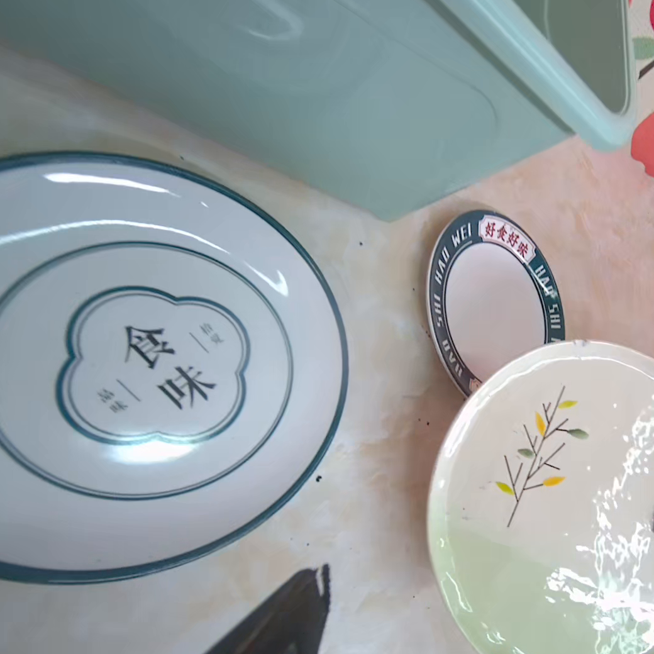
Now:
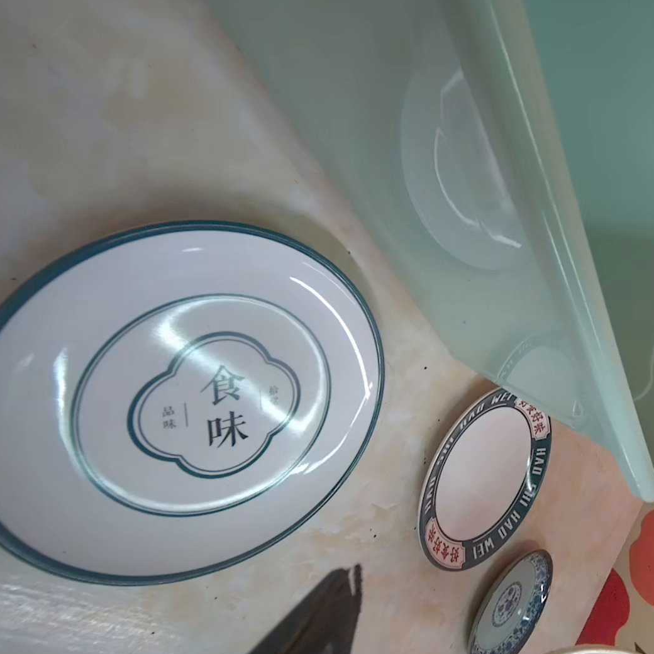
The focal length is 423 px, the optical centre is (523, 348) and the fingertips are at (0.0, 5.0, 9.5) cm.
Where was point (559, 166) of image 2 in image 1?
out of view
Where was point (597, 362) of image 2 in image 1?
out of view
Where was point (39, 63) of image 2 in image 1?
out of view
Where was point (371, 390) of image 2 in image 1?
[310, 280]
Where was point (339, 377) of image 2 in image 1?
[268, 288]
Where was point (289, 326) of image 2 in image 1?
[174, 258]
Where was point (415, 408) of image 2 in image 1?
[378, 288]
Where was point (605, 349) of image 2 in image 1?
out of view
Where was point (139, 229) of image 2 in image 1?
out of view
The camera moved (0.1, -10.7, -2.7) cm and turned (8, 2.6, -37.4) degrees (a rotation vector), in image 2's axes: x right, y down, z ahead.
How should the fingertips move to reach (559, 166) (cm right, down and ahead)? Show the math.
Match in image 1: out of view, so can't triangulate
Depth ≈ 11.5 cm
Right of the camera ≈ 1.0 cm
Down from the camera ≈ -4.6 cm
From the fingertips = (right, down, depth) - fingertips = (1.0, -4.6, 11.5) - (0.0, 5.0, 9.5) = (1.0, -9.6, 2.0) cm
Between the fingers? no
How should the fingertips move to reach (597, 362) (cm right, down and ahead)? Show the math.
Match in image 1: out of view, so can't triangulate
Depth ≈ 16.5 cm
Right of the camera = (x - centre x) × depth / focal length = (597 - 523) × 16.5 / 423 = 2.9 cm
Down from the camera = (y - centre y) × depth / focal length = (362 - 348) × 16.5 / 423 = 0.5 cm
From the fingertips = (right, down, depth) - fingertips = (2.9, 0.5, 16.5) - (0.0, 5.0, 9.5) = (2.9, -4.5, 7.0) cm
Between the fingers? no
